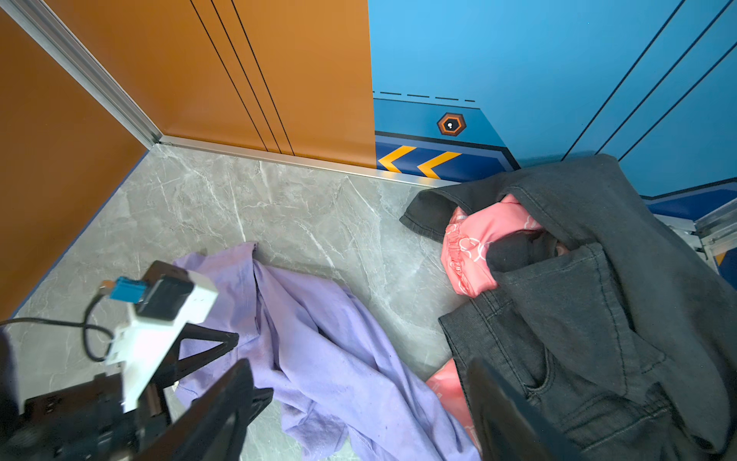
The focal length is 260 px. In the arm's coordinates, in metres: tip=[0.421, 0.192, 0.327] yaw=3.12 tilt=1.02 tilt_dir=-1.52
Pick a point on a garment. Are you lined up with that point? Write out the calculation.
Garment: at (474, 244)
Going straight down, the gripper lands at: (381, 384)
Offset right in the picture: about 0.140 m
Offset up in the picture: about 0.158 m
Picture right, in the arm's axes = (cos(yaw), sin(yaw)) = (cos(3.12), sin(3.12)) = (-1.000, 0.022)
Picture up, in the arm's axes = (-sin(yaw), cos(yaw)) = (-0.022, -1.000)
Move = offset right * picture right + offset up * picture up = 0.140 * (-1.000, 0.022) + 0.158 * (-0.022, -1.000) = (-0.143, -0.155) m
Goal = tip + move = (0.421, 0.192) + (-0.143, -0.155) = (0.278, 0.037) m
Distance to move = sqrt((-0.143)^2 + (-0.155)^2) = 0.211 m
Lined up (within 0.02 m)? 0.211 >= 0.02, so no
